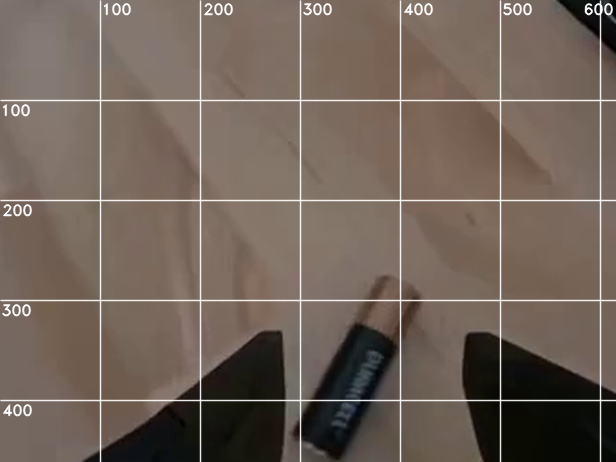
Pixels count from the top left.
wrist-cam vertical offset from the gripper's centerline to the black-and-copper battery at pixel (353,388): 2.8 centimeters down
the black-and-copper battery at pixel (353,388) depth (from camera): 15.0 centimeters
